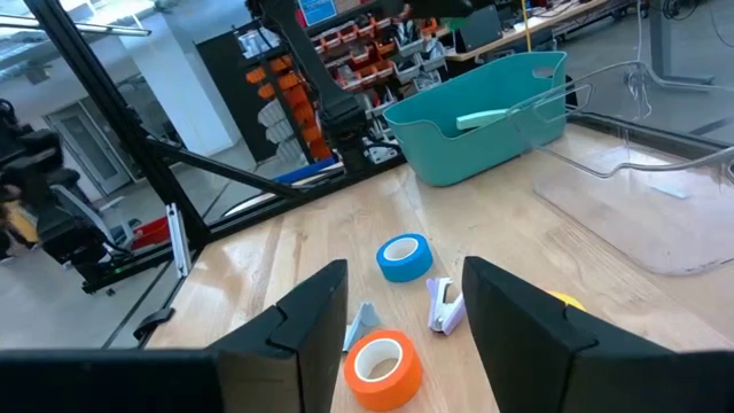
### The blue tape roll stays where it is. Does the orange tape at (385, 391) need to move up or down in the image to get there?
Up.

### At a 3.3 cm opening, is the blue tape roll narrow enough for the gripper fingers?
Nope.

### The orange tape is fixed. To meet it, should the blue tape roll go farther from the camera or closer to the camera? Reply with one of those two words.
Closer.

